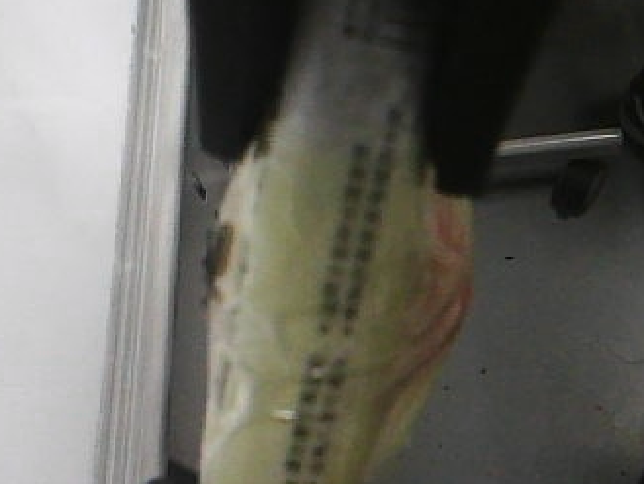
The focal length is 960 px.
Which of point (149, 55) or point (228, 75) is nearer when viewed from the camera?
point (228, 75)

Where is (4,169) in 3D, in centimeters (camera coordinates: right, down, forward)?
(-8.8, -2.0, 26.3)

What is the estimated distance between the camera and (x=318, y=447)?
9.1 centimetres

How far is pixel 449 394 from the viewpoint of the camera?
1.119 meters

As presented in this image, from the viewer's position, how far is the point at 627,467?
1.051 meters

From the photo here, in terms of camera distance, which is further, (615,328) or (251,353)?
(615,328)

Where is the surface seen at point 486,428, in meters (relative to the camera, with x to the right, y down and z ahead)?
(0.184, 0.210, 1.095)

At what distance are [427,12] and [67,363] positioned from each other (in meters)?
0.200

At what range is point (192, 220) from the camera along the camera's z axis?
0.983 feet

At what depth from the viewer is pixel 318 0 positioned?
3.21 inches

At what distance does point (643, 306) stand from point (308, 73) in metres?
1.107

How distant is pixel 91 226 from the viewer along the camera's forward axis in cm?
27.6

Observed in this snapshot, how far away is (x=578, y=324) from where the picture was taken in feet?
3.709

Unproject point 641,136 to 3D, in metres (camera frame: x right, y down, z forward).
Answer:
(0.351, -0.116, 1.108)

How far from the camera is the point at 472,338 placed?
1.146 m

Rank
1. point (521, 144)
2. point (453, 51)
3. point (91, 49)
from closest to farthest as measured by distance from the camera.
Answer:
point (453, 51)
point (91, 49)
point (521, 144)

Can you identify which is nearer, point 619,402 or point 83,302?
point 83,302

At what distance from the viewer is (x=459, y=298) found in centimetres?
10.6

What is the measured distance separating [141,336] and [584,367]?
910 millimetres

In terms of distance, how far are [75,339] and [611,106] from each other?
106.2cm

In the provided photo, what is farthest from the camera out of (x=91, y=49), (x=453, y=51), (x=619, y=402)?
(x=619, y=402)

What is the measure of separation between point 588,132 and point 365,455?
3.667 ft

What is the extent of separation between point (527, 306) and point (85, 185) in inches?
36.61
